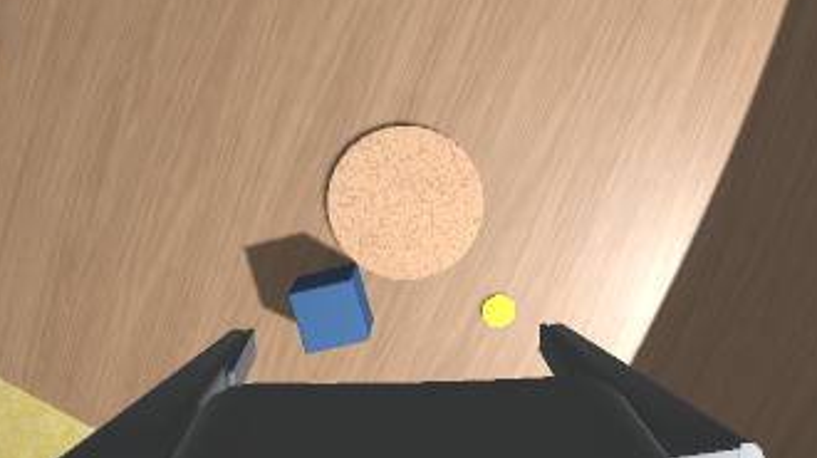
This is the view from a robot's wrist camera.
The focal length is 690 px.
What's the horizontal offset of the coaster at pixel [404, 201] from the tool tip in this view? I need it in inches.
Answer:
right: 0.5 in
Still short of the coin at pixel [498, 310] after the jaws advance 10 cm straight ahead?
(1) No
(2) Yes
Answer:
(2) Yes
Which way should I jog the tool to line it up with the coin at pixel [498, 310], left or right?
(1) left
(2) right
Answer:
(2) right
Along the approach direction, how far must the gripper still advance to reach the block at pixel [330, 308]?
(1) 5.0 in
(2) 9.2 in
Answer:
(2) 9.2 in
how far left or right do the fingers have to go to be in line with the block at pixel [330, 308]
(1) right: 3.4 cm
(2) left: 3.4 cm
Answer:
(2) left: 3.4 cm
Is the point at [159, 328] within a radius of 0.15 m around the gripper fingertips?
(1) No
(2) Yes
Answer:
(1) No
